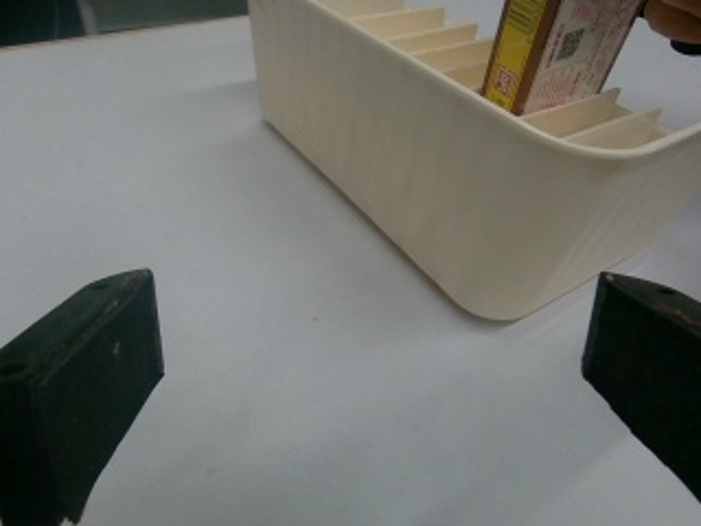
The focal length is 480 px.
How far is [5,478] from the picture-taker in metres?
0.06

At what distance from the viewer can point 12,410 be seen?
57 millimetres

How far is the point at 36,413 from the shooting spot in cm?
5.8

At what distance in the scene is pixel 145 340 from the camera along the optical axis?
0.09 m

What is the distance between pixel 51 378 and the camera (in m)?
0.06

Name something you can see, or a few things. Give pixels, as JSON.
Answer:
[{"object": "tray", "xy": [476, 187]}]

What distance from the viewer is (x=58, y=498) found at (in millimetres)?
62

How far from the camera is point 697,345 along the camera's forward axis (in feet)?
0.25

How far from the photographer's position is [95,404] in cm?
7.0
